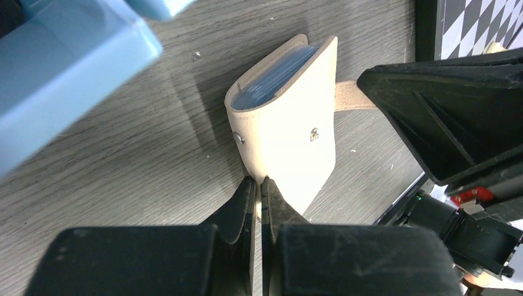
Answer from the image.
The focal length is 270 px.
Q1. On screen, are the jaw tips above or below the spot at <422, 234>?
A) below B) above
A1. B) above

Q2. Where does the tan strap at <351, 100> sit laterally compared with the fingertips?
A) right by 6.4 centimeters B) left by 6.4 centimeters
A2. A) right by 6.4 centimeters

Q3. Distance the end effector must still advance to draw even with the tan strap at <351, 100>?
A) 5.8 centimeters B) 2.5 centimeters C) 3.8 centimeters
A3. A) 5.8 centimeters

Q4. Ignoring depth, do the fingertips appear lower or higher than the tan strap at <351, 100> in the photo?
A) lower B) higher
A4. A) lower

